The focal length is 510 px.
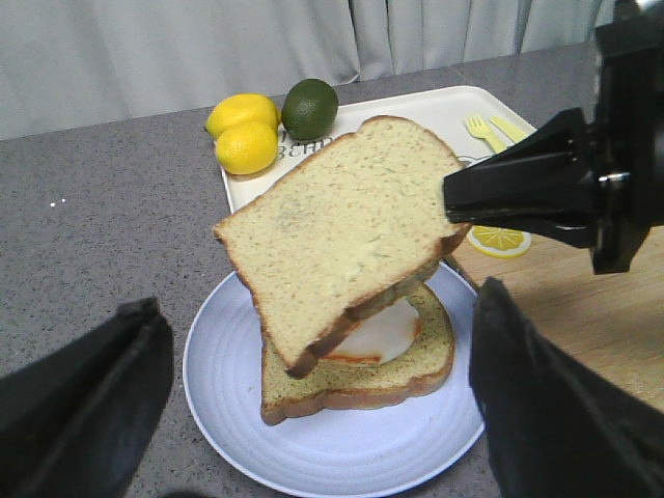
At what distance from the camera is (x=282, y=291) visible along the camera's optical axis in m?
0.266

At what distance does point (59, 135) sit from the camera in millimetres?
684

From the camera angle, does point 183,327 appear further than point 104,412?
Yes

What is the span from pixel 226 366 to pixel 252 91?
481 millimetres

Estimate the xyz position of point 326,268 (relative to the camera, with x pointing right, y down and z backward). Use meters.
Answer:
(-0.003, 0.022, -0.265)

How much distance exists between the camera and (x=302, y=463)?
323 mm

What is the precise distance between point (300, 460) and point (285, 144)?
40.1 cm

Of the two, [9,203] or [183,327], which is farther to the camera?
[9,203]

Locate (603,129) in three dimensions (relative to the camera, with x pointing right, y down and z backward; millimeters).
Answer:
(119, -43, -226)

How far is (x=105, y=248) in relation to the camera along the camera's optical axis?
0.500 m

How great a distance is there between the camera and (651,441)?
0.065 metres

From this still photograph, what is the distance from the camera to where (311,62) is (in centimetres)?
75.2

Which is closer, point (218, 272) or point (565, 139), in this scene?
point (565, 139)

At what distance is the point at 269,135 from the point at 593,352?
38.1cm

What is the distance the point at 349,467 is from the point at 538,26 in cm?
76.3

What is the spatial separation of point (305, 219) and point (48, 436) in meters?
0.217

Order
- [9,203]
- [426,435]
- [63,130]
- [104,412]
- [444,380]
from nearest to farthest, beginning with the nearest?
[104,412] < [426,435] < [444,380] < [9,203] < [63,130]

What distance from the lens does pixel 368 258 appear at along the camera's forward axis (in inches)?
10.48

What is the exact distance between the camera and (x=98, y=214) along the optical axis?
0.545 meters

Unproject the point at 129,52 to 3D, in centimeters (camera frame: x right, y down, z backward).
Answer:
(-26.2, -22.3, -65.9)

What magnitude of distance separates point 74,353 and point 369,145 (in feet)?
0.784

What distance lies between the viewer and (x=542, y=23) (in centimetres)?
82.5

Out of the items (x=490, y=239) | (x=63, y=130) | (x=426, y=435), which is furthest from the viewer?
(x=63, y=130)
